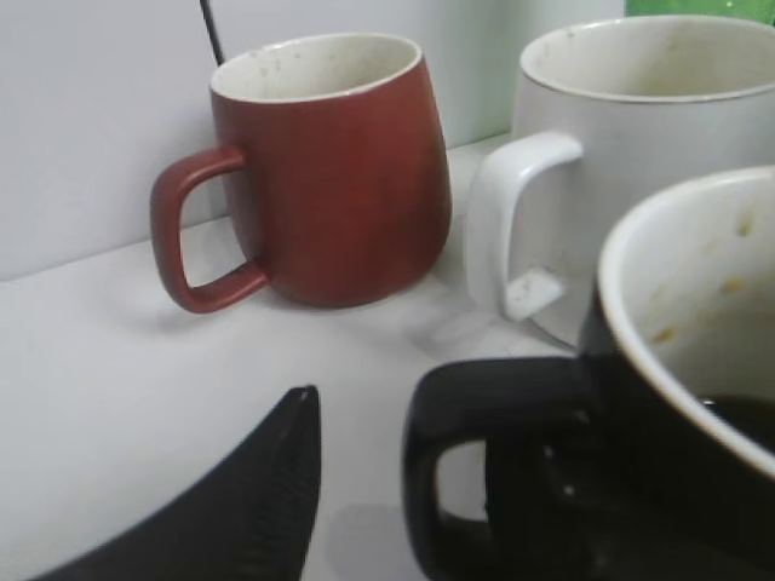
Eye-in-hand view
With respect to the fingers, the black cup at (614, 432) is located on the right.
